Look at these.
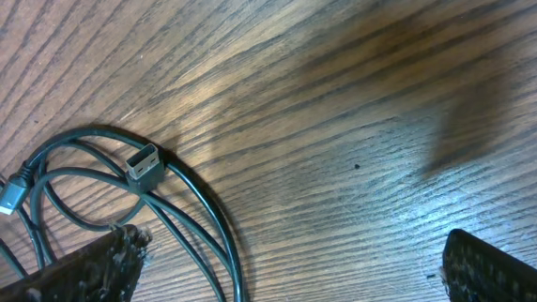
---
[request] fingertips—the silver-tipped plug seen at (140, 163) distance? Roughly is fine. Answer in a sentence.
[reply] Right now, the silver-tipped plug seen at (140, 163) is 86 millimeters from the gripper tips.
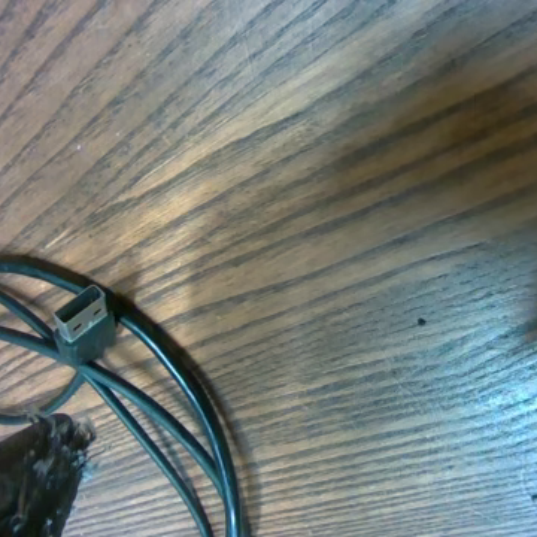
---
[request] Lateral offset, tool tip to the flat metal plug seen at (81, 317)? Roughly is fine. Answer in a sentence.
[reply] The left-right offset of the flat metal plug seen at (81, 317) with respect to the end effector is 65 millimeters to the left.
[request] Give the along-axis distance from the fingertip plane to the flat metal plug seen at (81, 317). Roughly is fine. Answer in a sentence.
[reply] For the fingertips to be even with the flat metal plug seen at (81, 317), the arm must advance 38 millimeters.
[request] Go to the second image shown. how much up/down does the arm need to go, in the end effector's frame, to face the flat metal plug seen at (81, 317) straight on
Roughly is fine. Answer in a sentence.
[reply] The TCP, moving up or down in the tool frame to center on the flat metal plug seen at (81, 317), needs to go 6 millimeters up.
